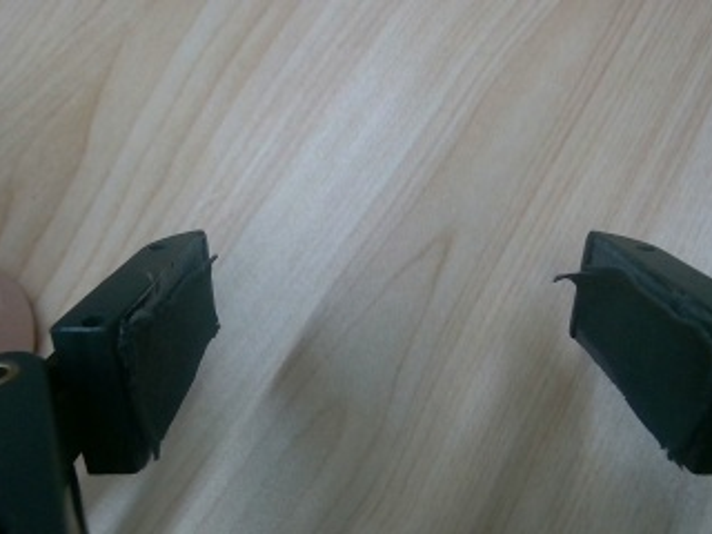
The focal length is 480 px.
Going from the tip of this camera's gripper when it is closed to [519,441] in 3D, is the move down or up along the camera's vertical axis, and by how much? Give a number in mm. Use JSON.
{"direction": "down", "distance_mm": 36}

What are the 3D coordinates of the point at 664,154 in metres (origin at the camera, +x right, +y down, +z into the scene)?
(0.079, -0.029, 0.122)

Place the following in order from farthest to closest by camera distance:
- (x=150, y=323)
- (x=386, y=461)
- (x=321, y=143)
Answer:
1. (x=321, y=143)
2. (x=386, y=461)
3. (x=150, y=323)

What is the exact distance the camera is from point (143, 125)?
0.154 metres

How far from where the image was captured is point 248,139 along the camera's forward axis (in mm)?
145

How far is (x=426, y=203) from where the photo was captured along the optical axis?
5.04 inches

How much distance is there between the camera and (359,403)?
0.370 ft

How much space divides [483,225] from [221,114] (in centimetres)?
8.7

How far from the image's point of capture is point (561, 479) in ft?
0.331

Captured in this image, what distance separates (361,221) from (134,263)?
2.35 inches

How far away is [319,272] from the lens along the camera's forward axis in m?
0.126

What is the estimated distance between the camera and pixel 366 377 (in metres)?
0.115

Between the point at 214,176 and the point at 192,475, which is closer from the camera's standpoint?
the point at 192,475

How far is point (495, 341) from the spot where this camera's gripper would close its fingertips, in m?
0.027

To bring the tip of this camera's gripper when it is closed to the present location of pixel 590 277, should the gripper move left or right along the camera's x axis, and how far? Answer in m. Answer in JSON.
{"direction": "right", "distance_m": 0.035}

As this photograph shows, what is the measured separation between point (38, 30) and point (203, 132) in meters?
0.091

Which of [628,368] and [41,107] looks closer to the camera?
[628,368]

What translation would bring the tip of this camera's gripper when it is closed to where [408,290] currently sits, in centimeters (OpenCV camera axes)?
(0.3, 0.4, 0.9)

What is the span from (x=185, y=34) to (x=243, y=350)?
0.114m

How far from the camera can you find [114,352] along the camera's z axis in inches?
2.75

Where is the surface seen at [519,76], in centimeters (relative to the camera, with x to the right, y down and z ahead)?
(4.7, -5.4, 13.7)

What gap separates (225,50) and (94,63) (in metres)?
0.049

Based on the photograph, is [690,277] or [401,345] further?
[401,345]

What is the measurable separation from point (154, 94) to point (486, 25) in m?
0.107

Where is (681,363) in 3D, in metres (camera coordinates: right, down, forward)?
(0.048, 0.014, 0.071)

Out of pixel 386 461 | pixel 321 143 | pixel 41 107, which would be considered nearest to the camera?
pixel 386 461

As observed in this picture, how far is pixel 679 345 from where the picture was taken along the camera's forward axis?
0.233 feet
